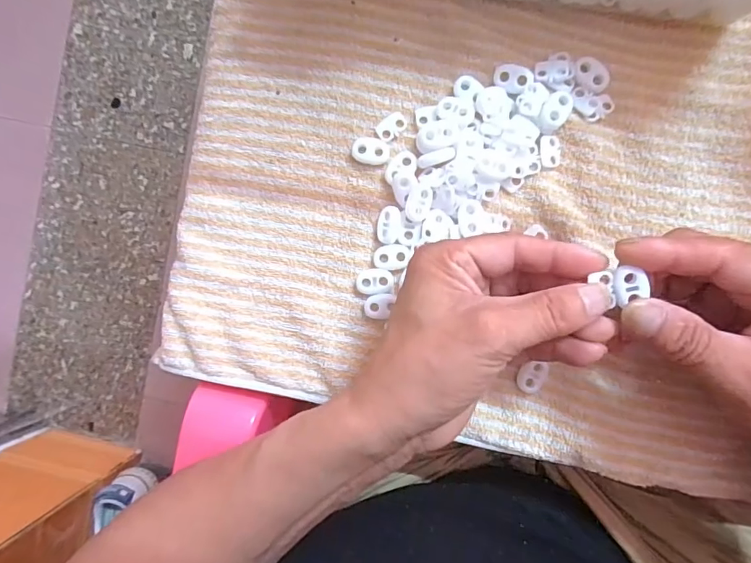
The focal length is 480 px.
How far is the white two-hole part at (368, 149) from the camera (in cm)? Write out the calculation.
Edge pixels: (350, 151), (390, 151)
True span ≈ 2.4 cm
Span in pixels = 390 - 350 = 40 px
Depth = focal length · true span / span in pixels = 480 · 2.4 / 40 = 28.8 cm
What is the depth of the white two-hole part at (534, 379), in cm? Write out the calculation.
Edge pixels: (515, 377), (547, 377)
True span ≈ 1.9 cm
Span in pixels = 547 - 515 = 32 px
Depth = focal length · true span / span in pixels = 480 · 1.9 / 32 = 28.5 cm
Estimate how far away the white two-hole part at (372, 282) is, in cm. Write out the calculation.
Edge pixels: (355, 285), (395, 279)
True span ≈ 2.5 cm
Span in pixels = √((395 - 355)² + (285 - 279)²) = 40 px
Depth = focal length · true span / span in pixels = 480 · 2.5 / 40 = 30.0 cm
